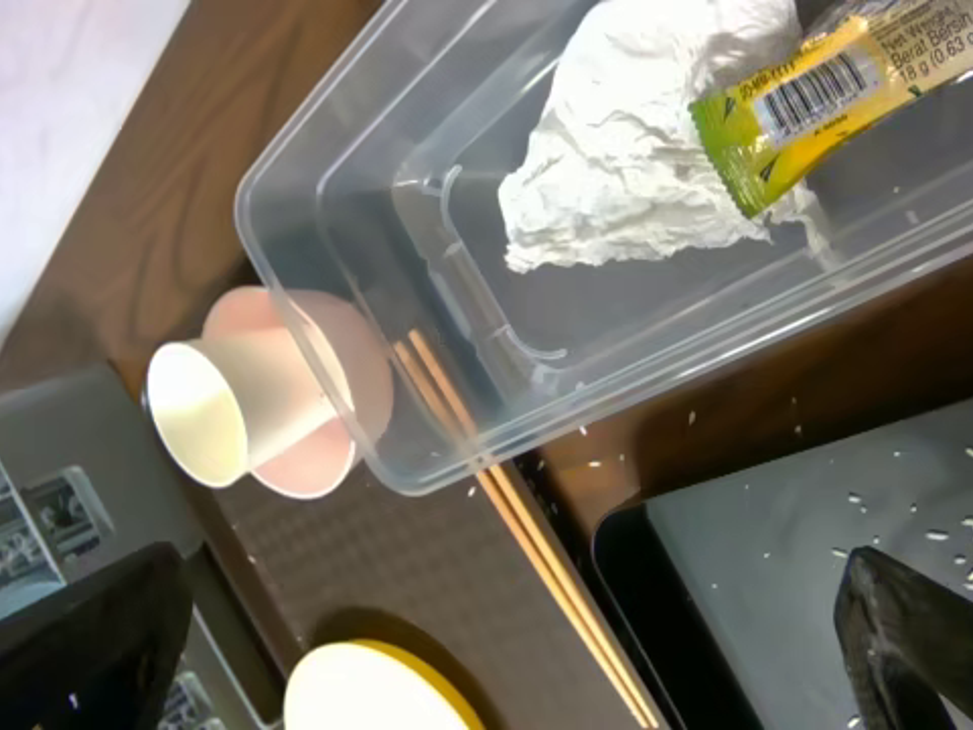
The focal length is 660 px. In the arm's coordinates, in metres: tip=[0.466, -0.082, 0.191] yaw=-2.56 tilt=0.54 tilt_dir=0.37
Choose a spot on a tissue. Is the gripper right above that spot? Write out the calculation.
Tissue: pixel (643, 151)
Spot straight below the gripper: (758, 320)
Gap right in the picture ≈ -0.045 m
Gap up in the picture ≈ 0.061 m
Picture right, in the arm's axes = (cos(yaw), sin(yaw)) = (cos(-2.56), sin(-2.56)) = (-0.836, -0.549)
Picture up, in the arm's axes = (-sin(yaw), cos(yaw)) = (0.549, -0.836)
Move = gap right × picture right + gap up × picture up = -0.045 × (-0.836, -0.549) + 0.061 × (0.549, -0.836) = (0.071, -0.026) m
New position = tip + move = (0.466, -0.082) + (0.071, -0.026) = (0.537, -0.108) m
Length of the move = √(0.071² + (-0.026)²) = 0.076 m
Lined up (within 0.02 m)? 0.076 ≥ 0.02, so no
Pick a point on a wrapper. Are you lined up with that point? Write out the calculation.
Wrapper: pixel (836, 82)
Spot straight below the gripper: (758, 320)
Gap right in the picture ≈ 0.018 m
Gap up in the picture ≈ 0.080 m
Picture right, in the arm's axes = (cos(yaw), sin(yaw)) = (cos(-2.56), sin(-2.56)) = (-0.836, -0.549)
Picture up, in the arm's axes = (-sin(yaw), cos(yaw)) = (0.549, -0.836)
Move = gap right × picture right + gap up × picture up = 0.018 × (-0.836, -0.549) + 0.080 × (0.549, -0.836) = (0.029, -0.077) m
New position = tip + move = (0.466, -0.082) + (0.029, -0.077) = (0.495, -0.159) m
Length of the move = √(0.029² + (-0.077)²) = 0.082 m
Lined up (within 0.02 m)? 0.082 ≥ 0.02, so no
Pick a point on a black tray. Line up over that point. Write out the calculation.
Black tray: pixel (777, 589)
Spot straight below the gripper: (758, 320)
Gap right in the picture ≈ 0.021 m
Gap up in the picture ≈ -0.121 m
Picture right, in the arm's axes = (cos(yaw), sin(yaw)) = (cos(-2.56), sin(-2.56)) = (-0.836, -0.549)
Picture up, in the arm's axes = (-sin(yaw), cos(yaw)) = (0.549, -0.836)
Move = gap right × picture right + gap up × picture up = 0.021 × (-0.836, -0.549) + (-0.121) × (0.549, -0.836) = (-0.084, 0.090) m
New position = tip + move = (0.466, -0.082) + (-0.084, 0.090) = (0.382, 0.008) m
Length of the move = √((-0.084)² + 0.090²) = 0.123 m
Lined up to begin with (within 0.02 m)? 0.123 ≥ 0.02, so no
